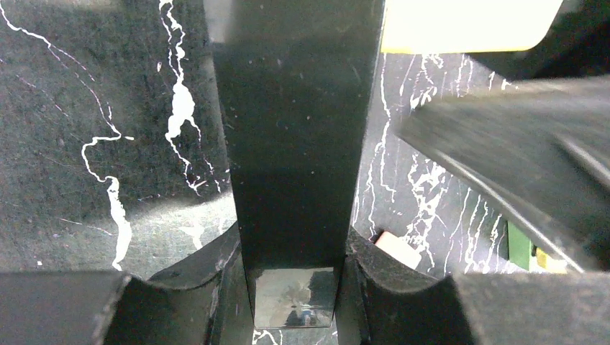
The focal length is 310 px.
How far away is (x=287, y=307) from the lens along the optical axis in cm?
11.1

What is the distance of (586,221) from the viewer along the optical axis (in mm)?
85

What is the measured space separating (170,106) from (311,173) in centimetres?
10.9

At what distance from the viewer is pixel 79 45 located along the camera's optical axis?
0.127 m

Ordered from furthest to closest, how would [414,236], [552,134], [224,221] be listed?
[414,236] → [224,221] → [552,134]

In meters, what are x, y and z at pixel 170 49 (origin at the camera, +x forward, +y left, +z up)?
(0.145, 0.060, 0.059)

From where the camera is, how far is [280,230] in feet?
0.281

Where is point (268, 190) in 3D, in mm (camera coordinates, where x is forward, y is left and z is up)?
(77, 8, -4)

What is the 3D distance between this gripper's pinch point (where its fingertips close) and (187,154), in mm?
66

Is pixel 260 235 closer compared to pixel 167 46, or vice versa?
pixel 260 235

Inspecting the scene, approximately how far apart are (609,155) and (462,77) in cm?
22.1

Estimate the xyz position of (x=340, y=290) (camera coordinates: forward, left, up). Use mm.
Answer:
(101, -13, -37)

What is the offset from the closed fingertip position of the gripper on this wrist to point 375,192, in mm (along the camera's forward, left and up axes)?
(105, -64, 4)

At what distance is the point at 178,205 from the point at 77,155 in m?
0.054

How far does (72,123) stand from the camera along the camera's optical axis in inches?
5.31

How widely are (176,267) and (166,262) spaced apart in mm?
116

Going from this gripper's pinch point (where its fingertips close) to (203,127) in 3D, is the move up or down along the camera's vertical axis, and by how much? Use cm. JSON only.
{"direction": "up", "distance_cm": 4.3}

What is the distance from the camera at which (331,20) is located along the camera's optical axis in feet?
0.176

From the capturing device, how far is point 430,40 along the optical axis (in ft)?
0.249

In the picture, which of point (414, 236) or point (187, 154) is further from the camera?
point (414, 236)

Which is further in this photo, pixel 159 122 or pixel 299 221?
pixel 159 122

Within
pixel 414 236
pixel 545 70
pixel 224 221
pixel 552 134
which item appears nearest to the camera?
pixel 552 134

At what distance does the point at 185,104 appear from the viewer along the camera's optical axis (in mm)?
157

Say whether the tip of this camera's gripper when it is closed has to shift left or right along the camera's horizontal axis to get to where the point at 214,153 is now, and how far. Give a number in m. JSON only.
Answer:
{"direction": "left", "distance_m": 0.045}

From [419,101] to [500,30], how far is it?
178 millimetres

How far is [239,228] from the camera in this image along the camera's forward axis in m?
0.085

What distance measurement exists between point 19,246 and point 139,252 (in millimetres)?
51
